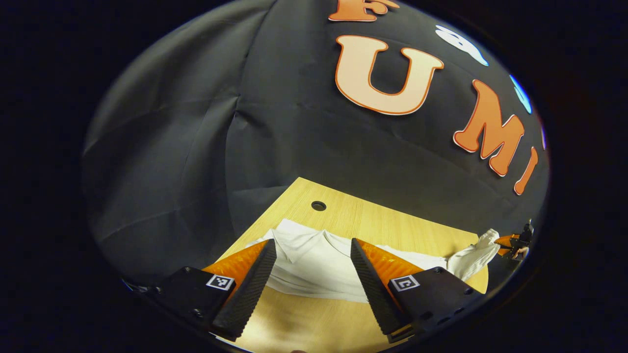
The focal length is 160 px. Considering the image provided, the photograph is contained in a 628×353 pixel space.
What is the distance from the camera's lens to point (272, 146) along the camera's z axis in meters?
0.494

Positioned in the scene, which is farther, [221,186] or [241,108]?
[221,186]

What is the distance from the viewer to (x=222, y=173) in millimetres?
573

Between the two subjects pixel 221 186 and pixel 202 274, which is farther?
pixel 221 186

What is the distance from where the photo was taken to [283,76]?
345mm

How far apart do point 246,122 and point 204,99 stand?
19.4 cm

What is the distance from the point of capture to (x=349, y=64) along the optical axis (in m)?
0.271

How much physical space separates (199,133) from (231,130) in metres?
0.127

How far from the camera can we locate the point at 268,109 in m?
0.419

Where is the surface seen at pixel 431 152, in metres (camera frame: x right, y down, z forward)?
(0.331, -0.087, 0.343)

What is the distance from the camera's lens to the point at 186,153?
416 millimetres

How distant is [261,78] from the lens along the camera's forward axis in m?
0.354

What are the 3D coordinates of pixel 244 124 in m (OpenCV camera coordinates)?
(-0.227, -0.203, 0.449)

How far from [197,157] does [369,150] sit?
0.585 meters

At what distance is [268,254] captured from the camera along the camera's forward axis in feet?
0.380

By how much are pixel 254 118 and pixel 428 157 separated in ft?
1.775

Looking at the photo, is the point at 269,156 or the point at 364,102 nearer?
the point at 364,102

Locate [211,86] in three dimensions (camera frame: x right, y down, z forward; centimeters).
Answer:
(-33.4, -34.6, 34.3)

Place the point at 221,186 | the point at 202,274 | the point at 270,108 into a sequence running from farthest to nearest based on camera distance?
the point at 221,186
the point at 270,108
the point at 202,274

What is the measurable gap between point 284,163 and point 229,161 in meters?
0.221

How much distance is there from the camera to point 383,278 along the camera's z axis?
7.3 centimetres

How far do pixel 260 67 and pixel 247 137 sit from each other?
10.49 inches

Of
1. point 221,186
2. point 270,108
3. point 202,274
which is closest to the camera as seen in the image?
point 202,274
